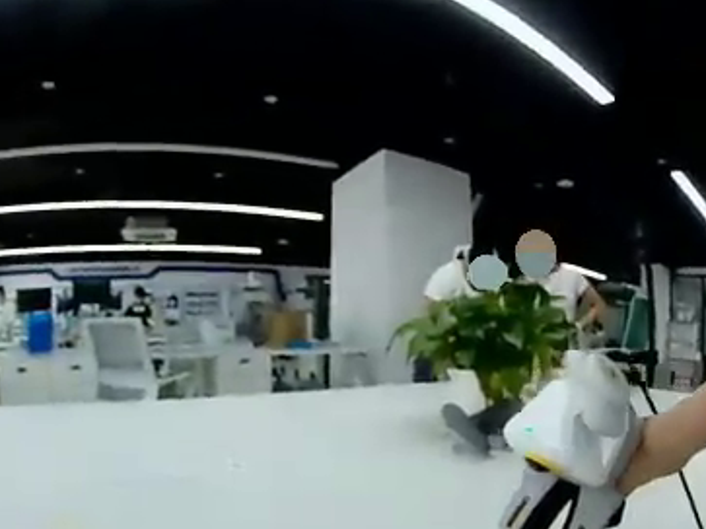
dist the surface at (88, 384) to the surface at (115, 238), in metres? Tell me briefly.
The distance from the surface at (88, 384) to the surface at (115, 238) is 2.91 metres.

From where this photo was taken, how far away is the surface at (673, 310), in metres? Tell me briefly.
Measured from the camera, the surface at (673, 310) is 4.37 metres away.

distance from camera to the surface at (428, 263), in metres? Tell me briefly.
The estimated depth of the surface at (428, 263) from the camera is 3.39 metres.

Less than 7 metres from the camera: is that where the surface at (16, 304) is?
Yes

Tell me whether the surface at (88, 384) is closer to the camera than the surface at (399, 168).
Yes

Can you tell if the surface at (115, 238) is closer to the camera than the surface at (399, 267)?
No

